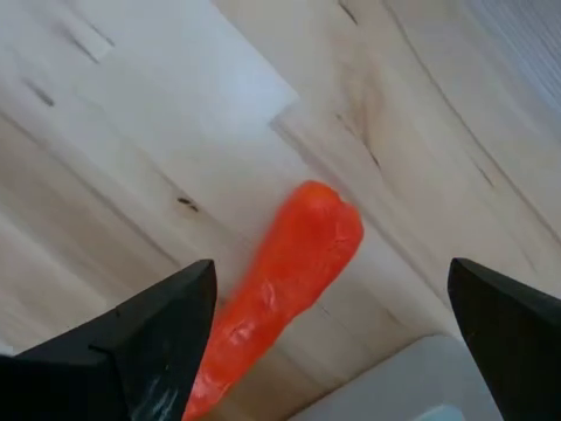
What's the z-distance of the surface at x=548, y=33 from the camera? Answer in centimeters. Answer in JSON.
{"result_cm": 19.2}
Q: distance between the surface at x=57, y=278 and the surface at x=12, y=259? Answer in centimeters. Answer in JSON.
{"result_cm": 2.1}
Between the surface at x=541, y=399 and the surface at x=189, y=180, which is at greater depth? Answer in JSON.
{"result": "surface at x=189, y=180"}
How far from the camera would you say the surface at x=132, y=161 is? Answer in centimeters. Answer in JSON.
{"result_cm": 17.4}
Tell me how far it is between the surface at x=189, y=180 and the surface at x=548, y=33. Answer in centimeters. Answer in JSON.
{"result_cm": 20.1}
